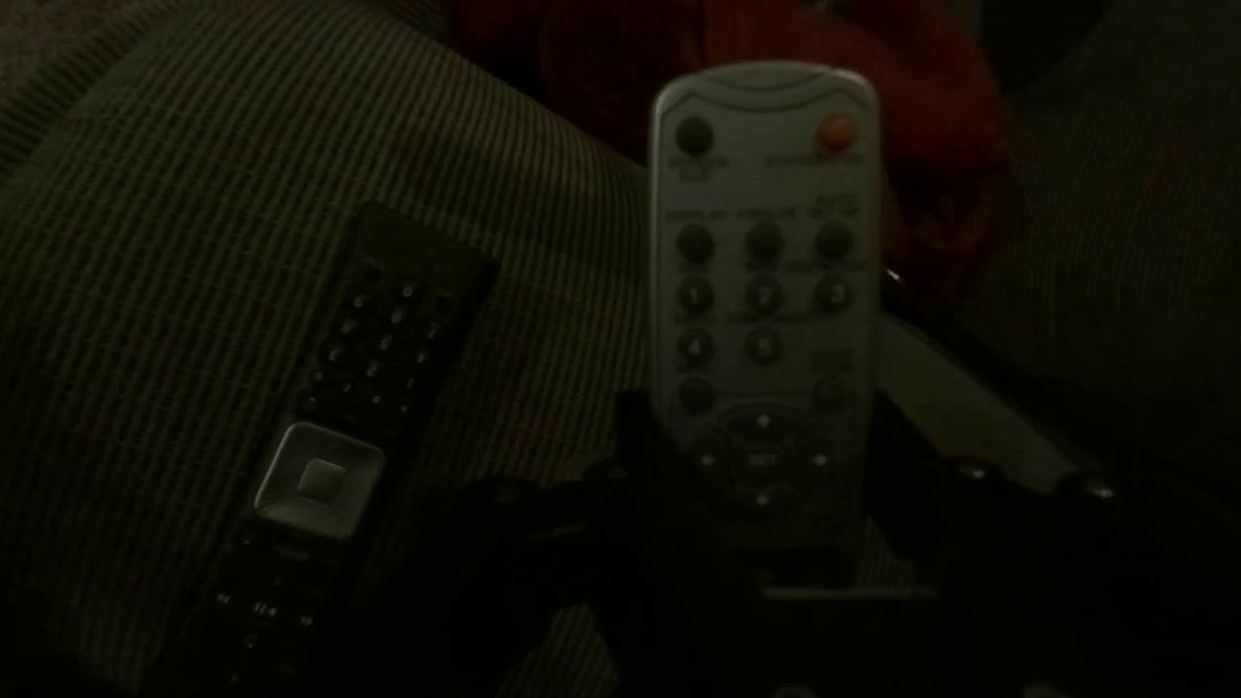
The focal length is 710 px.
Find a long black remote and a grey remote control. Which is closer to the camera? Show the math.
Long black remote: pixel (411, 282), depth ≈ 24.9 cm
Grey remote control: pixel (764, 197), depth ≈ 14.7 cm
Depths: 14.7 < 24.9
Answer: grey remote control
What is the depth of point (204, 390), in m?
0.248
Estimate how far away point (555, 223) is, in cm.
31.4
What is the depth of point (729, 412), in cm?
15.3
